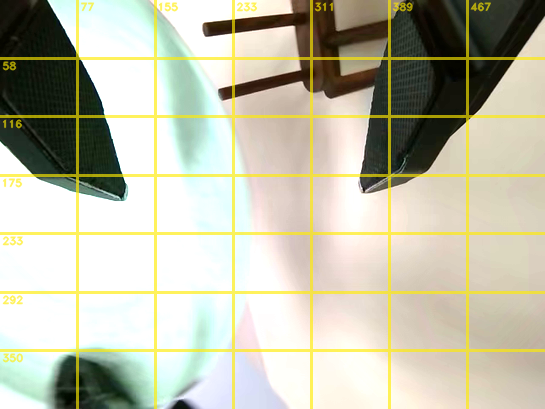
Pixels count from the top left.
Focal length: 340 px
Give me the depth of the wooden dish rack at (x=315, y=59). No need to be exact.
9 in.

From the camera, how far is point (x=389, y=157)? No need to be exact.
3 in.

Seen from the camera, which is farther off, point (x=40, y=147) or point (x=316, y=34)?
Point (x=316, y=34).

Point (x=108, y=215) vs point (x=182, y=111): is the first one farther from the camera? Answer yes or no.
Yes.

